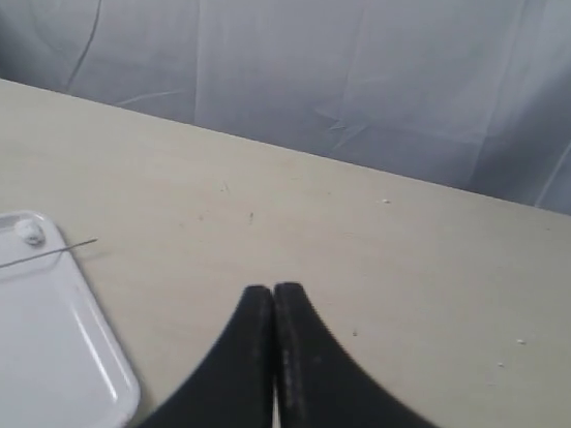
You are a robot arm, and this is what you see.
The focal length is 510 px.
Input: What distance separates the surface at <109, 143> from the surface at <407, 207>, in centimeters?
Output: 40.0 centimeters
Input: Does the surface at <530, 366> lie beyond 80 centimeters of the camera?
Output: no
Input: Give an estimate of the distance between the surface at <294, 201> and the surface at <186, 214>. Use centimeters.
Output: 13.8 centimeters
